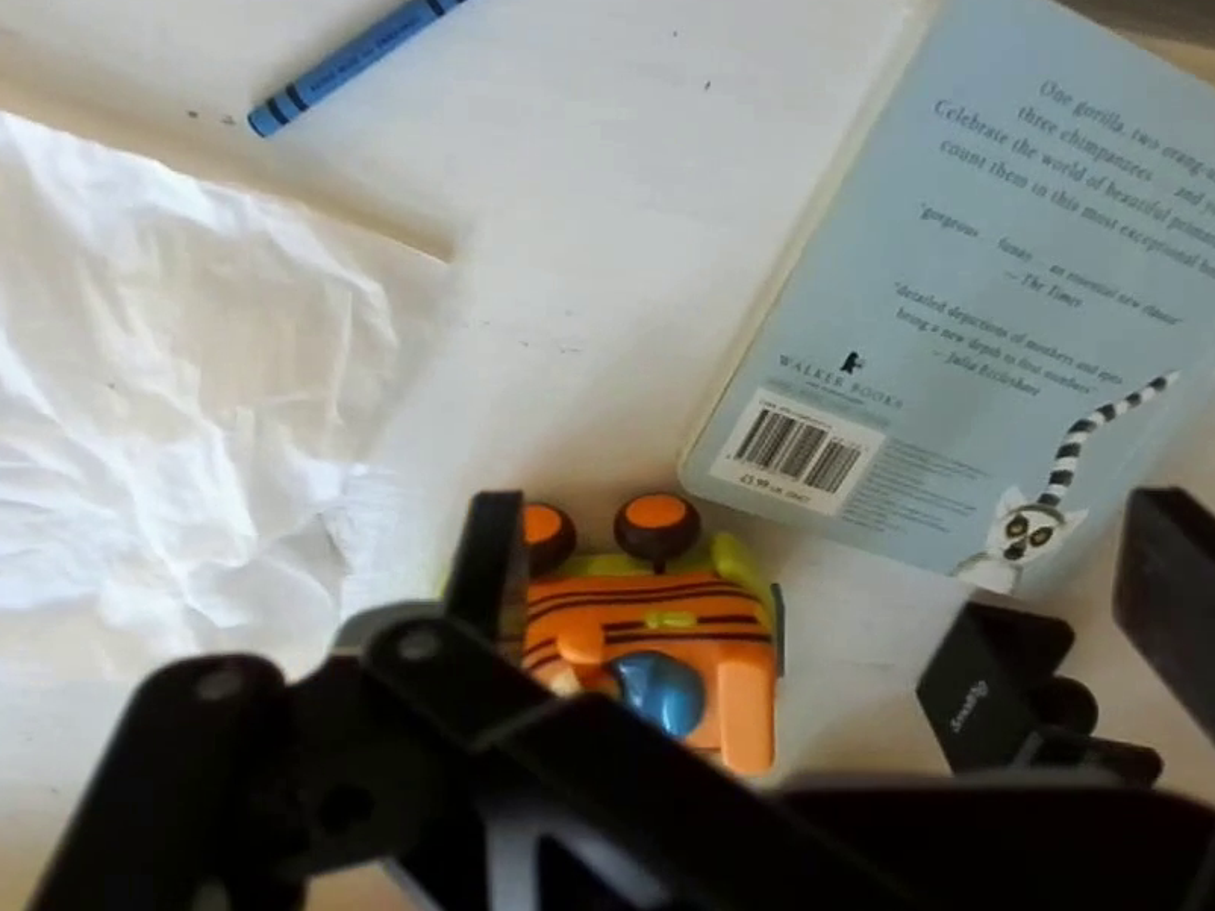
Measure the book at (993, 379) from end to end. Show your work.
Physical span ≈ 19.2 cm
Edges: (898, 559), (1164, 61)
Apparent span = sqrt((1164 - 898)^2 + (559 - 61)^2) = 565 px
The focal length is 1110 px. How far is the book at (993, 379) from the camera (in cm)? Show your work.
Distance = focal length * physical span / apparent span = 1110 * 19.2 / 565 = 37.7 cm
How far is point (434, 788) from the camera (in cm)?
11.4
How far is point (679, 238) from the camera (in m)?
0.34
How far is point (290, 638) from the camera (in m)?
0.39
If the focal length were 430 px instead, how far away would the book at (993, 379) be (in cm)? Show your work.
Distance = focal length * physical span / apparent span = 430 * 19.2 / 565 = 14.6 cm
